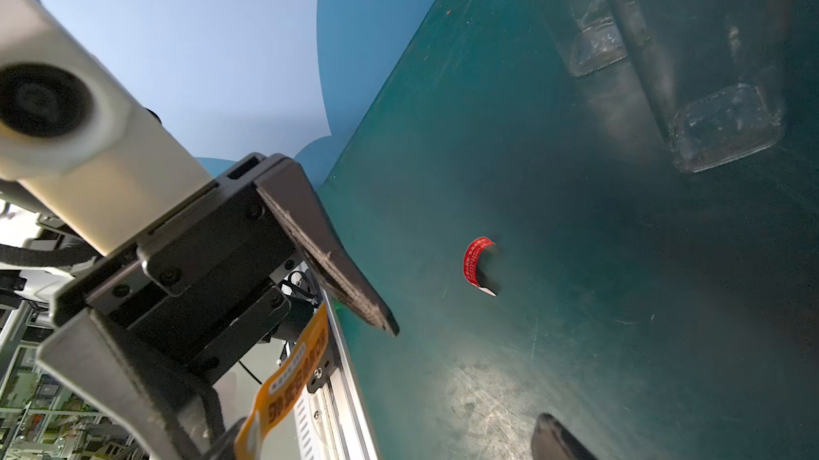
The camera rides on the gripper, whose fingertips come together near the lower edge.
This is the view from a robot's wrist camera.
- fingertips to the small curled red sticker along approach axis: 242 millimetres
- the small curled red sticker left or right of hand: right
- remaining stroke from the gripper tips to the label @ 281,389: 21 millimetres
